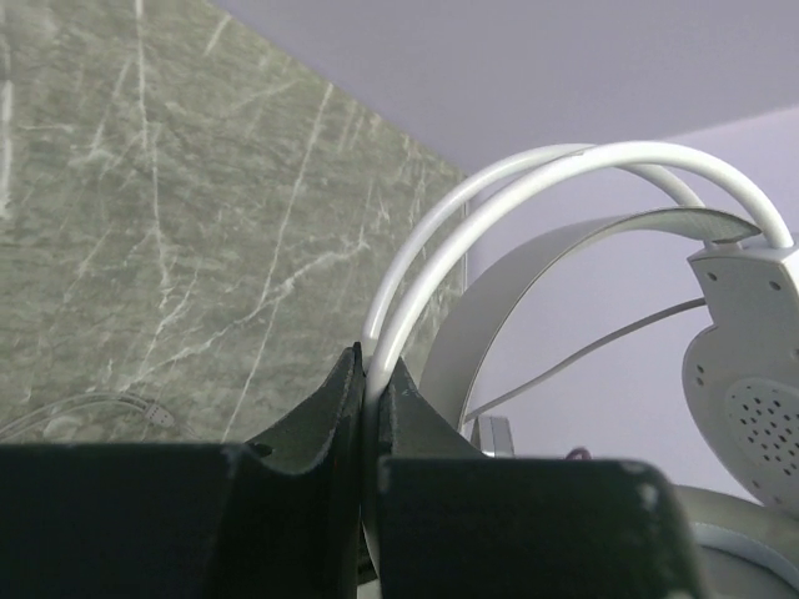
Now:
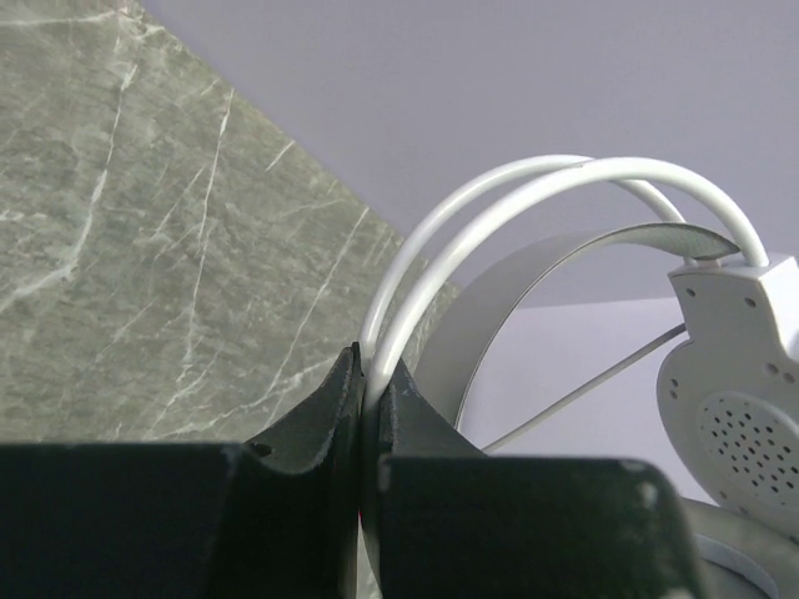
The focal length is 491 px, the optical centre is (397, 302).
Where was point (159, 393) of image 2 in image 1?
[143, 323]
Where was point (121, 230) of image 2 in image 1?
[50, 152]
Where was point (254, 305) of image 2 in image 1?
[225, 214]
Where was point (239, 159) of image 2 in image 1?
[168, 46]
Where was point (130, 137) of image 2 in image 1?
[26, 35]
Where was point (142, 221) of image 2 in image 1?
[73, 138]
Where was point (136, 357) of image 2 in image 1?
[109, 290]
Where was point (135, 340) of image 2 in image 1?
[102, 272]
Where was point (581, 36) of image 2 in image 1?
out of view
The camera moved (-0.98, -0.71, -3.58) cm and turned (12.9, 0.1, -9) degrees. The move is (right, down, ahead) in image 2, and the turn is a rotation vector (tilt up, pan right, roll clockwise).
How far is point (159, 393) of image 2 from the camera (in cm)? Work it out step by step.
In image 1: (143, 323)
Lens distortion: small
Corrected for the turn = (143, 323) rotated by (-12.9, -0.1, 9) degrees = (126, 394)
Disparity in x = 126 - 159 = -33 px
Pixels from centre = 126 - 397 = -271 px
Depth = (focal length · move right - pixels from centre · move ahead) / disparity = (491 · (-0.98) - (-271) · (-3.58)) / (-33) = (-481.18 - 970.18) / (-33) = -1451.36 / (-33) = 44.0 cm
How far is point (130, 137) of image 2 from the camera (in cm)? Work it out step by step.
In image 1: (26, 35)
Lens distortion: small
Corrected for the turn = (26, 35) rotated by (-12.9, -0.1, 9) degrees = (95, 116)
Disparity in x = 95 - 130 = -35 px
Pixels from centre = 95 - 397 = -302 px
Depth = (focal length · move right - pixels from centre · move ahead) / disparity = (491 · (-0.98) - (-302) · (-3.58)) / (-35) = (-481.18 - 1081.16) / (-35) = -1562.34 / (-35) = 44.6 cm
